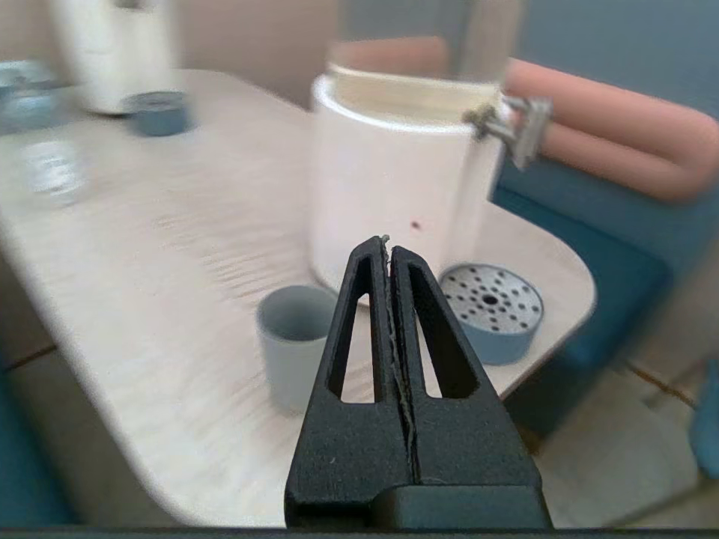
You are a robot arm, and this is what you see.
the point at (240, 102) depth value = 118.3 centimeters
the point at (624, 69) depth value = 121.5 centimeters
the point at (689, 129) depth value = 115.2 centimeters
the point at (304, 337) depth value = 48.3 centimeters
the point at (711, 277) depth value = 126.5 centimeters
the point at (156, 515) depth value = 107.4 centimeters
